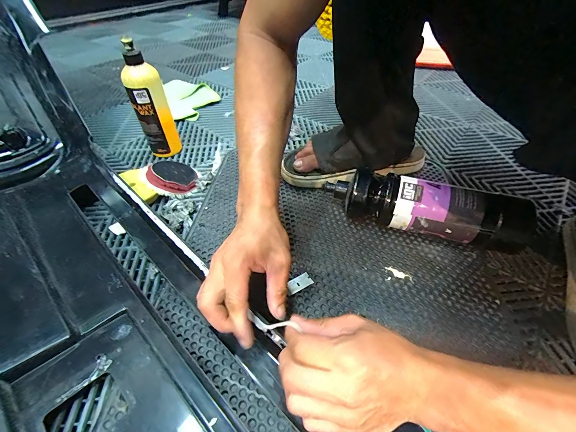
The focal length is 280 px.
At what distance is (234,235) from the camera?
30.7cm

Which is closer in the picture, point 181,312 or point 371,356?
point 371,356

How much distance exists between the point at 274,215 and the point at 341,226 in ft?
0.543

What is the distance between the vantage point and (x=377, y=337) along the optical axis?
0.766 ft

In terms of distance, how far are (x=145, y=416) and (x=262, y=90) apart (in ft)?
1.205

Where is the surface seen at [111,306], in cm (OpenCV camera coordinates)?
(-22.4, 11.4, 34.8)

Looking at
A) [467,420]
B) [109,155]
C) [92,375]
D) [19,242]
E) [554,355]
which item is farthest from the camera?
[109,155]

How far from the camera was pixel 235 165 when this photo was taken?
553 mm

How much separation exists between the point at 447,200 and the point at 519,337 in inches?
7.16

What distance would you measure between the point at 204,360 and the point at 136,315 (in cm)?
10.8

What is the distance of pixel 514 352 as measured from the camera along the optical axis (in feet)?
1.034

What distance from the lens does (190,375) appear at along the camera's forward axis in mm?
298

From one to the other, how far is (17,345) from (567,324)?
24.56 inches

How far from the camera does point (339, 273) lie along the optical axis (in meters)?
0.388

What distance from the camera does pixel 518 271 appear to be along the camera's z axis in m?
0.393

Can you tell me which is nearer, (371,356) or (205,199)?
(371,356)

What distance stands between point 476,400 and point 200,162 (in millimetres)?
557

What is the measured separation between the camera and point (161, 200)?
1.633 ft

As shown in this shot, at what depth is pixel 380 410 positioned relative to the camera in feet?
0.693

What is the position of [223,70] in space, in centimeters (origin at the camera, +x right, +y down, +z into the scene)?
(-21.3, -48.2, 91.2)

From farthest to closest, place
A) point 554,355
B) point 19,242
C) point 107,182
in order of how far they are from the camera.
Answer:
point 107,182 > point 19,242 > point 554,355

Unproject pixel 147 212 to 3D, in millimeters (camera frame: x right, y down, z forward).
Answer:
(-215, -6, 421)

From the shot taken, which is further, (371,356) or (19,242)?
(19,242)
